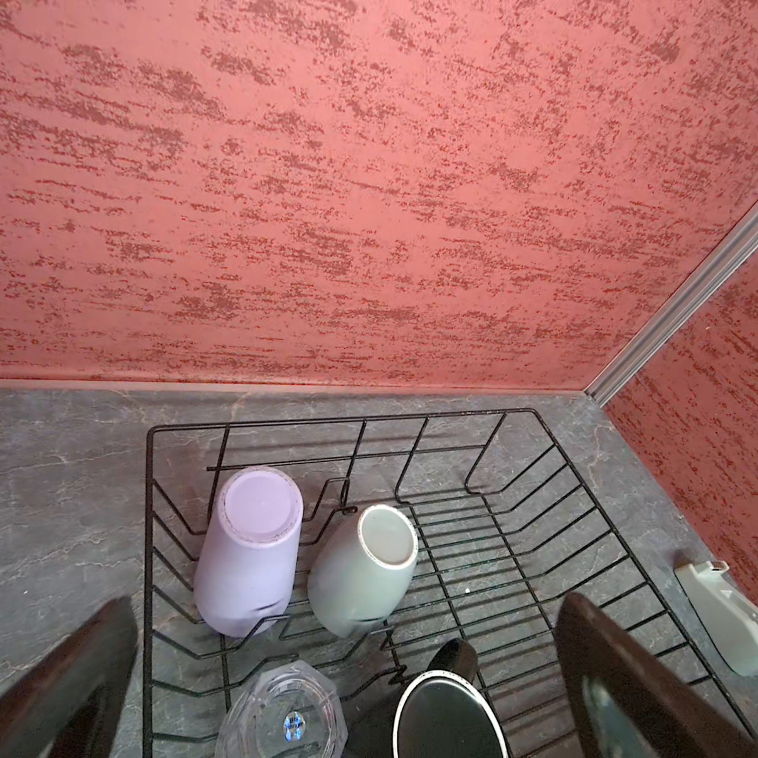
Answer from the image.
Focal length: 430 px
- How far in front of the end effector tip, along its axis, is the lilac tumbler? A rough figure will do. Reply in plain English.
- The gripper's remaining advance to be level with the lilac tumbler is 0.14 meters.
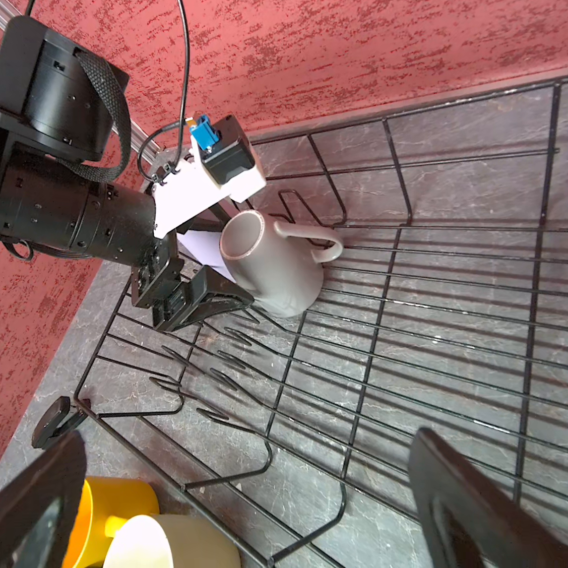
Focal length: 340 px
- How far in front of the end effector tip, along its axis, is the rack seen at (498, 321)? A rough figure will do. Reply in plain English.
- The gripper's remaining advance to be level with the rack is 0.17 meters.
